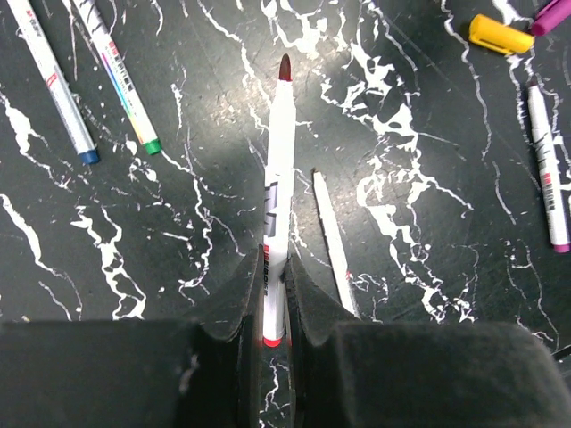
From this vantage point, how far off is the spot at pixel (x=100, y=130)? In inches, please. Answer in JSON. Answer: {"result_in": 9}
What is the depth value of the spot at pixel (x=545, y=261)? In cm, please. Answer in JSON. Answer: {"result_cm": 28}
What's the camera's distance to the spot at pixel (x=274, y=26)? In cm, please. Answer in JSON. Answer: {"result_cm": 22}
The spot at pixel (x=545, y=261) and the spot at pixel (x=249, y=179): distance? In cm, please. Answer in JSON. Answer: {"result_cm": 24}
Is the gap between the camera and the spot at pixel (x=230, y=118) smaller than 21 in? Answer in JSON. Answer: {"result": true}
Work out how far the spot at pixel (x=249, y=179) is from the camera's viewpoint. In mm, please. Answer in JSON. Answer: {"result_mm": 239}
